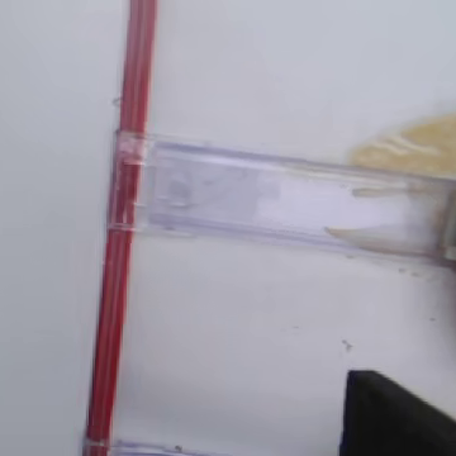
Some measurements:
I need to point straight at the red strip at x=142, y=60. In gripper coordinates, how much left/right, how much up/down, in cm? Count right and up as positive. [-0.1, 6.0]
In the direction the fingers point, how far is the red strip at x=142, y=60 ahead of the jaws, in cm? 14.7
